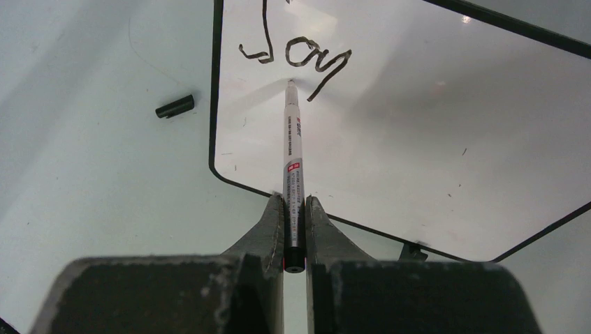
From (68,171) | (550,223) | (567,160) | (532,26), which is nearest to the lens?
(532,26)

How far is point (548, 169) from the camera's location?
0.688 feet

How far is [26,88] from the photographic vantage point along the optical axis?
0.330 metres

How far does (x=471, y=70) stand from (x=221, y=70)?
0.536 ft

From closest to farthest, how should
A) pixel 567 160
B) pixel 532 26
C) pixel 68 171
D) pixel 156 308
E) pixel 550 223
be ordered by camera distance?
pixel 156 308 → pixel 532 26 → pixel 567 160 → pixel 550 223 → pixel 68 171

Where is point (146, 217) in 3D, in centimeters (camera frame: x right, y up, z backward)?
(-15.9, -5.5, -32.0)

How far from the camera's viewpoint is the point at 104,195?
1.056ft

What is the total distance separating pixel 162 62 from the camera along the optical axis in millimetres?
334

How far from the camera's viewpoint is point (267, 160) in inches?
10.69

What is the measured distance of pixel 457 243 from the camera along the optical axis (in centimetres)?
28.7

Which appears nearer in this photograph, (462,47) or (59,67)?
(462,47)

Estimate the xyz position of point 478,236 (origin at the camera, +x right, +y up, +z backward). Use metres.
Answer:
(0.169, -0.064, -0.273)

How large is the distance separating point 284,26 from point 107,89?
0.249m

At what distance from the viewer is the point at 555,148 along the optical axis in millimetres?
198

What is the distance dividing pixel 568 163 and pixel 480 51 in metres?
0.110

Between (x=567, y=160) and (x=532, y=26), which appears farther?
(x=567, y=160)

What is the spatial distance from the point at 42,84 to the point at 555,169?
19.20 inches

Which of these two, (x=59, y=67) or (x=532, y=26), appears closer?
(x=532, y=26)

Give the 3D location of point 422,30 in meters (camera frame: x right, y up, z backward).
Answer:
(0.072, 0.077, -0.168)

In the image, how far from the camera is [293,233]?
0.094 m

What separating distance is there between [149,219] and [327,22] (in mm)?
267

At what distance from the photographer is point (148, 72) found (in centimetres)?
33.3

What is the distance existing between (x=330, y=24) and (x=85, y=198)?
309 millimetres
